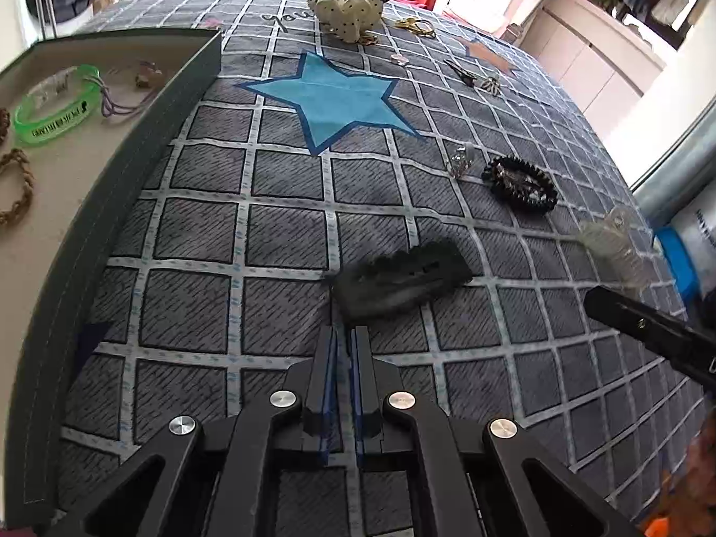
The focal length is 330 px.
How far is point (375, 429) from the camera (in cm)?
7.3
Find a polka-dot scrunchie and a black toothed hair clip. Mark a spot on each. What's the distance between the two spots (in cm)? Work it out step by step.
Polka-dot scrunchie: pixel (348, 14), depth ≈ 25.2 cm
Black toothed hair clip: pixel (403, 280), depth ≈ 15.0 cm
Difference in the image plane ≈ 24.4 cm
Depth difference = 25.2 - 15.0 = 10.2 cm
Total distance = √(difference in the image plane² + depth difference²) = √(24.4² + 10.2²) = 26.4 cm
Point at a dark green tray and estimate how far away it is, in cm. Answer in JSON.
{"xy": [132, 188], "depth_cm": 12.8}
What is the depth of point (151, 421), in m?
0.09
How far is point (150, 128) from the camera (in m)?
0.13
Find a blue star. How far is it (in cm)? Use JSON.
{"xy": [332, 96], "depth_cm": 21.8}
